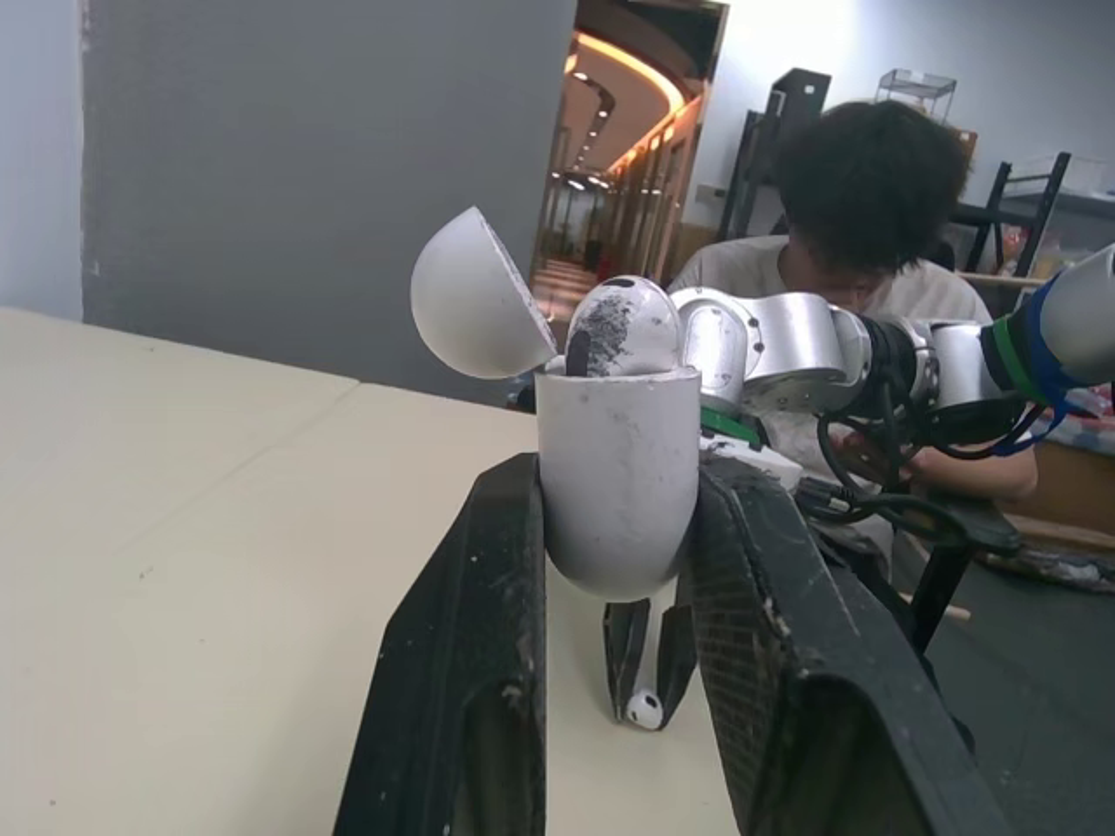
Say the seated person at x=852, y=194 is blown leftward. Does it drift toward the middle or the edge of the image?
the middle
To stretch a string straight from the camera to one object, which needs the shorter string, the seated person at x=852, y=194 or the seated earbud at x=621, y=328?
the seated earbud
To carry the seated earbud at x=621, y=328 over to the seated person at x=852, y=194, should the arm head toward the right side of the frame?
yes
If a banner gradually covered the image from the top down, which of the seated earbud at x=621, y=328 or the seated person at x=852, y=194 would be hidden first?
the seated person
